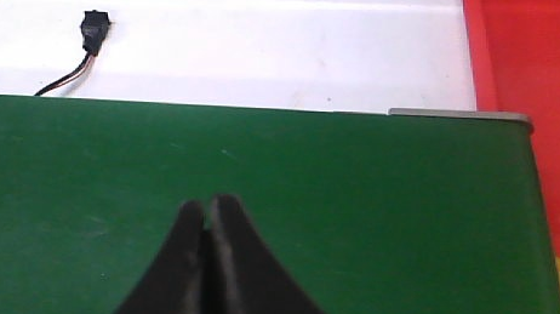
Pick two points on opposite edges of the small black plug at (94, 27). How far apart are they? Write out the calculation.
Real size ≈ 3.6 cm
Edges: (86, 50), (100, 12)
Apparent size = √((100 − 86)² + (50 − 12)²) = 40 px
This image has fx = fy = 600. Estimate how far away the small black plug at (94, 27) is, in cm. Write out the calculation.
Distance from the camera = focal length × real size / apparent size = 600 × 3.6 / 40 = 54.0 cm
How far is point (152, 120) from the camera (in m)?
0.371
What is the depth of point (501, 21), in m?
0.474
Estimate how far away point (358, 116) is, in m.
0.356
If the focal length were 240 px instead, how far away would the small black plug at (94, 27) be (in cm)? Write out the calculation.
Distance from the camera = focal length × real size / apparent size = 240 × 3.6 / 40 = 21.6 cm
